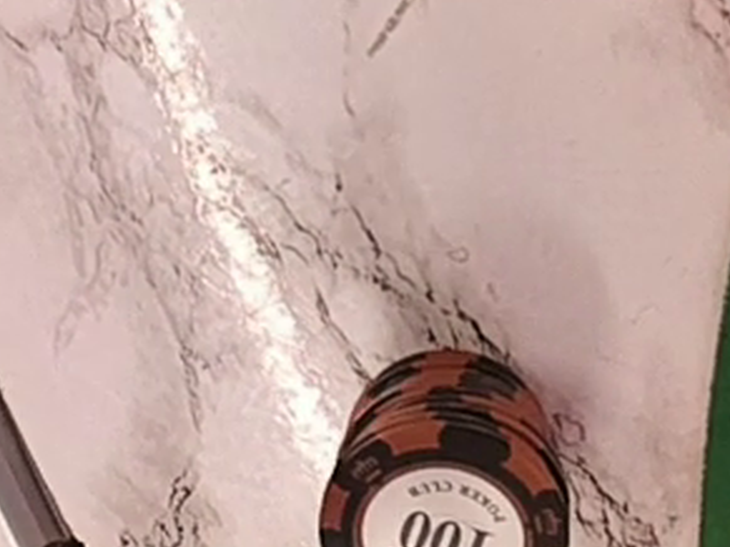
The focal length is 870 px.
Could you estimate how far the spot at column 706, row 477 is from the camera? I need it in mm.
158 millimetres.
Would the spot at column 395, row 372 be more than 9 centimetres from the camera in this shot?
Yes.
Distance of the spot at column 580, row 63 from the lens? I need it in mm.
150 millimetres.
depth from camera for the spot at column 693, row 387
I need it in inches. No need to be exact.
6 inches.
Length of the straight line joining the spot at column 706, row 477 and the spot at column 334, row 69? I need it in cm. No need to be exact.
11 centimetres.
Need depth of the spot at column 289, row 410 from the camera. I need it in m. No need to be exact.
0.17 metres.
